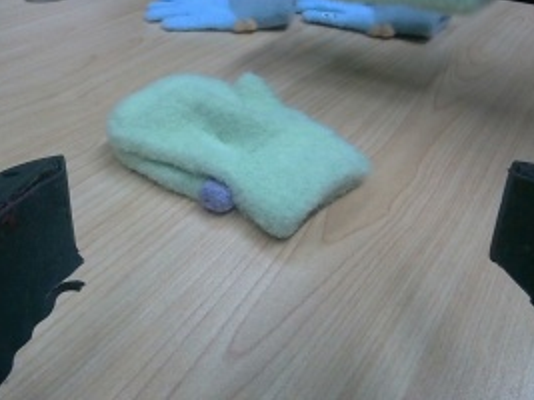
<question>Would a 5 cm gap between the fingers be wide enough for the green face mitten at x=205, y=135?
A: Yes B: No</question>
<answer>B: No</answer>
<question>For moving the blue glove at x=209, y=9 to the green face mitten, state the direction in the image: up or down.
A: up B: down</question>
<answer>B: down</answer>
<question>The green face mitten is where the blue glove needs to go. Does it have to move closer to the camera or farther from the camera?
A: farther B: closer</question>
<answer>B: closer</answer>
